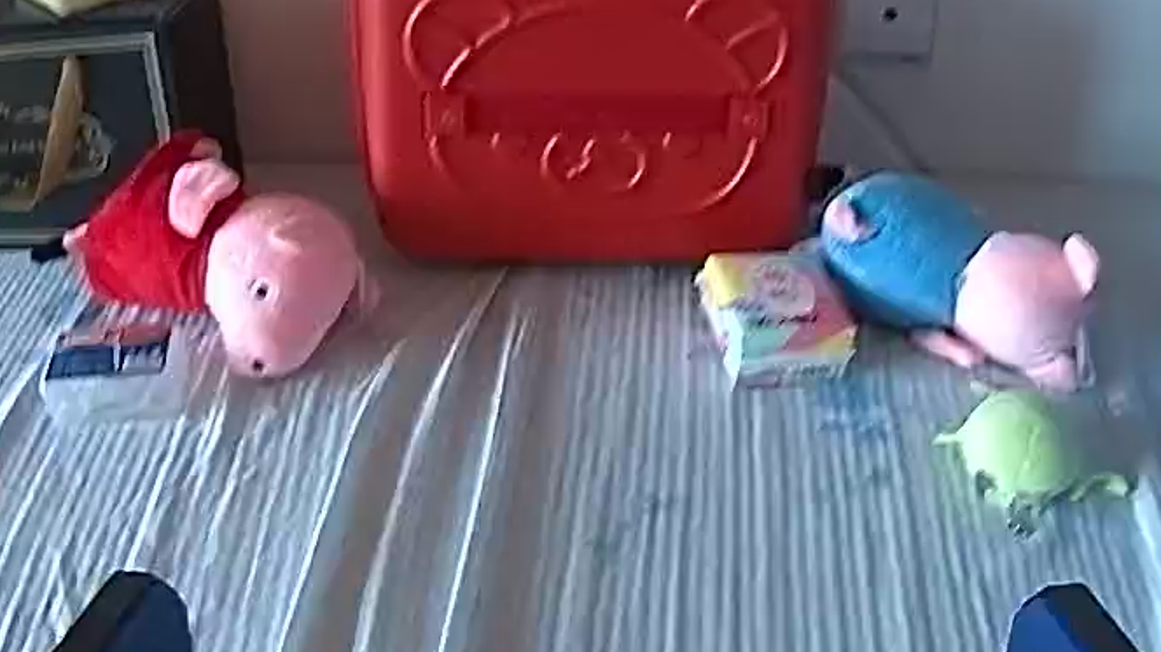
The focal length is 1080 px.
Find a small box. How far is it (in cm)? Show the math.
Location: (782, 324)
Opposite edges: (711, 324), (844, 304)
Apparent span = sqrt((844 - 711)^2 + (324 - 304)^2) = 134 px
Actual span: about 8.1 cm
Depth = focal length * actual span / apparent span = 1080 * 8.1 / 134 = 65.3 cm
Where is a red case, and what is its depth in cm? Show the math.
Location: (588, 79)
Opposite edges: (354, 29), (831, 29)
Apparent span = 831 - 354 = 477 px
Actual span: about 28.5 cm
Depth = focal length * actual span / apparent span = 1080 * 28.5 / 477 = 64.5 cm
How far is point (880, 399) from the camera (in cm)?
62.2
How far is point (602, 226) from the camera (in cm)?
68.8
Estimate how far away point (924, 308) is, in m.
0.643
